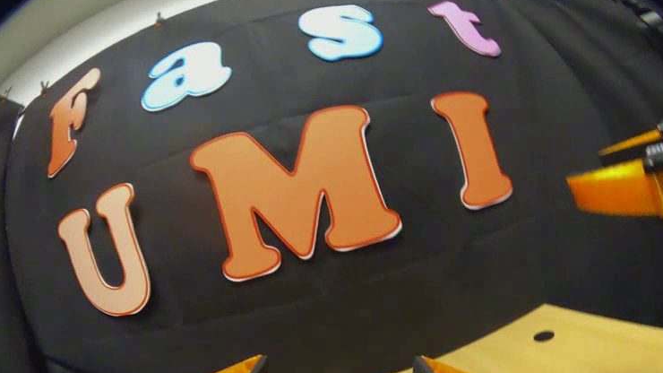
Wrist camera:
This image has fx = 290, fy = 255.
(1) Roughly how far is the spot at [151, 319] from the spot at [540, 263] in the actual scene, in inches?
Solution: 35.6 inches
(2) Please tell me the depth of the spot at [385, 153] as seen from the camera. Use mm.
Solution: 541 millimeters
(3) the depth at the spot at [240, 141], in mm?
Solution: 512 millimeters
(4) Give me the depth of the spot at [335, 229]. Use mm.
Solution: 511 millimeters
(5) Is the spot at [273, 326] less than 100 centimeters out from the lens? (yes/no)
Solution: yes
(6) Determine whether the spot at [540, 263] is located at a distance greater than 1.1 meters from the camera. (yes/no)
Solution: no
